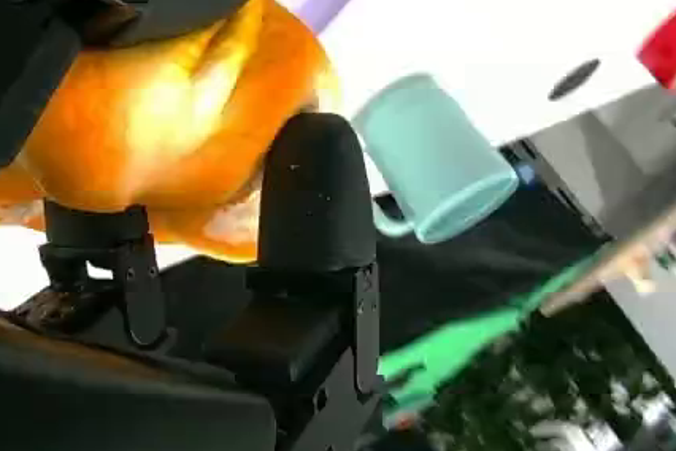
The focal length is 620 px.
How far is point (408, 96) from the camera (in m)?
0.42
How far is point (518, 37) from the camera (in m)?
0.43
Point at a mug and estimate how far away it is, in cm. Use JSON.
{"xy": [448, 178], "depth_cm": 40.0}
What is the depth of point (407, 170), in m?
0.41
